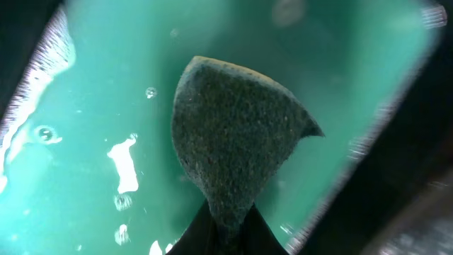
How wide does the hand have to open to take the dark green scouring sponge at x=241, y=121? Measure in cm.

Approx. 4.6 cm.

